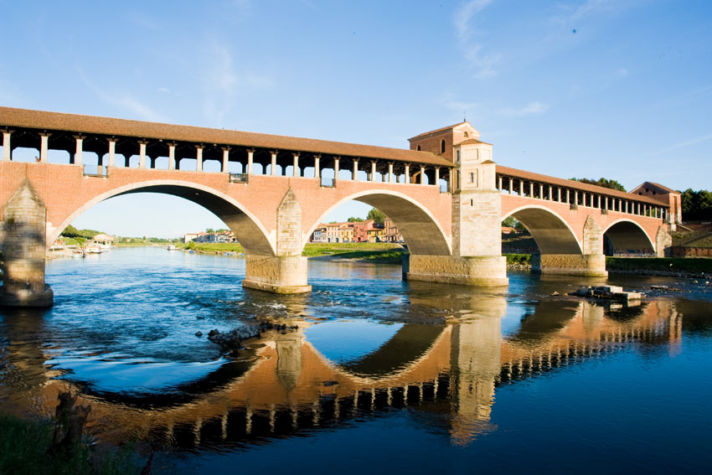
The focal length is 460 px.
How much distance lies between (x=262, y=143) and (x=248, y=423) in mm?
21297

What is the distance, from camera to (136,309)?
2486cm

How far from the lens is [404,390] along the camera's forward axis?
38.3 feet

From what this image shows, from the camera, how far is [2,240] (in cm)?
2102

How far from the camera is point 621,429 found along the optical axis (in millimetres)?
9531

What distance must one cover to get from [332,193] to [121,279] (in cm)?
2412

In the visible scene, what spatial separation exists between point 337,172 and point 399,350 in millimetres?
18248

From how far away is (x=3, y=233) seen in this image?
21.1 meters

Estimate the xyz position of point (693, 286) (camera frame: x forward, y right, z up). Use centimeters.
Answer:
(4097, 2993, -430)

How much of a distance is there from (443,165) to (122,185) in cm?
2369

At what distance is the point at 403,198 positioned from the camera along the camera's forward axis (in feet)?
116

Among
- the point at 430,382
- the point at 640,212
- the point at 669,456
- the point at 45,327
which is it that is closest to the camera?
the point at 669,456

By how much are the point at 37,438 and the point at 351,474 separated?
15.0 ft

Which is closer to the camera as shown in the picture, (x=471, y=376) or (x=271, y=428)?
(x=271, y=428)

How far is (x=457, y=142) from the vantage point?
1543 inches

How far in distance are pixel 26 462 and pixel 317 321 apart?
53.8 feet

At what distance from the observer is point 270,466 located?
7723 mm

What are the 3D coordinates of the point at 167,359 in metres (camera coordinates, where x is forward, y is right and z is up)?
(14.43, -5.89, -3.81)

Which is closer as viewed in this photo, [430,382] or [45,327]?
[430,382]

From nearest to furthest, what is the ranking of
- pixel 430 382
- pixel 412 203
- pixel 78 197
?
1. pixel 430 382
2. pixel 78 197
3. pixel 412 203

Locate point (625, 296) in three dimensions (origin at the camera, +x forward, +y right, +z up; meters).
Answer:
(30.97, 18.03, -3.98)

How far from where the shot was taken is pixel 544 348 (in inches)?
667

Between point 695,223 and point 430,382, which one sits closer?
point 430,382
